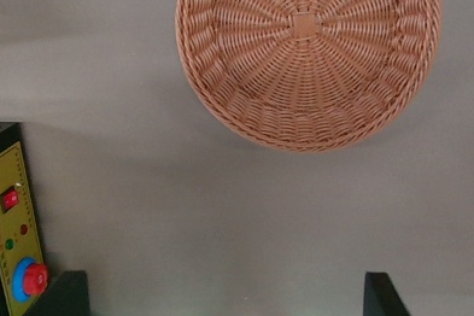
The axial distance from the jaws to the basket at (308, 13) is 41.4 cm.
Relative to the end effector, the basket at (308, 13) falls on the right.
